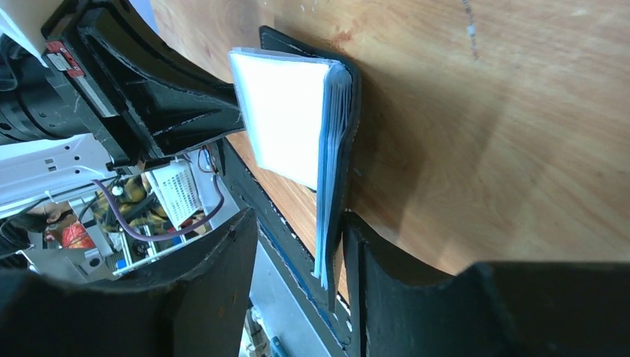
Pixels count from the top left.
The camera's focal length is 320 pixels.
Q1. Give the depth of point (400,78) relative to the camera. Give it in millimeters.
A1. 133 mm

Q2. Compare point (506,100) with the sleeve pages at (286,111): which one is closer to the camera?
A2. point (506,100)

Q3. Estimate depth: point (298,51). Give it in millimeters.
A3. 183 mm

